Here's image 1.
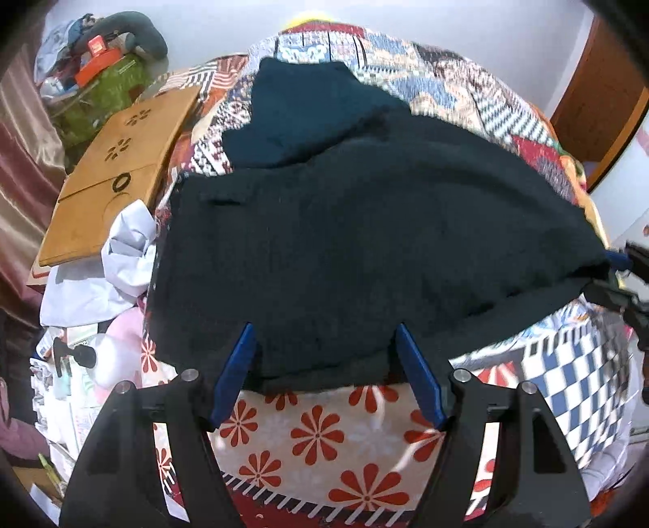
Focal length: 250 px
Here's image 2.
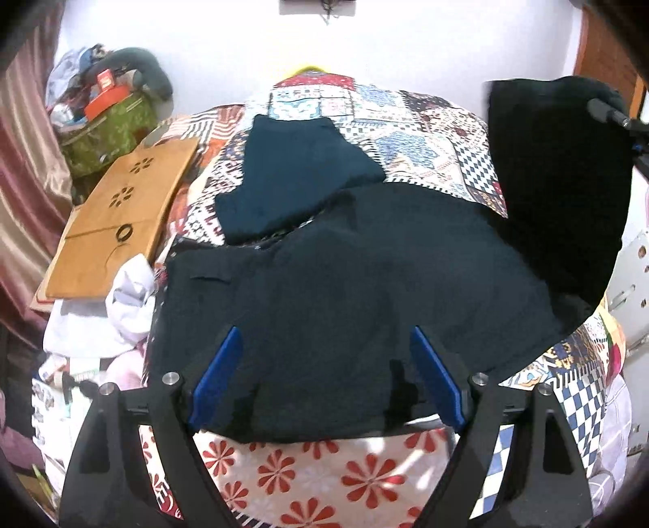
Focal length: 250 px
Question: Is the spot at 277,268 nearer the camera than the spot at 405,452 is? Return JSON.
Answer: {"estimate": false}

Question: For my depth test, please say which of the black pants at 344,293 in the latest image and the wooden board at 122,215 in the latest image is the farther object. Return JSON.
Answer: {"estimate": "wooden board"}

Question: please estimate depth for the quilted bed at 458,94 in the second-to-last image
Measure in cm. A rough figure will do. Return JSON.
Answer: {"estimate_cm": 33}

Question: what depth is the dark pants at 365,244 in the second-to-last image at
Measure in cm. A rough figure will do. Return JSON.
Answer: {"estimate_cm": 16}

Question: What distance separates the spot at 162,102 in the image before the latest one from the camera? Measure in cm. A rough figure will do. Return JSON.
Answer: {"estimate_cm": 45}

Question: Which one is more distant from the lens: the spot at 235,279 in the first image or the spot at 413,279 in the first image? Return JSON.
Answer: {"estimate": "spot at 235,279 in the first image"}

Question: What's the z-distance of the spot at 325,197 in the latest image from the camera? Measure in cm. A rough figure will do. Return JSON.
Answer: {"estimate_cm": 34}

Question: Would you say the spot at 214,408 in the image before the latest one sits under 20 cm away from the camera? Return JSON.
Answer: {"estimate": true}

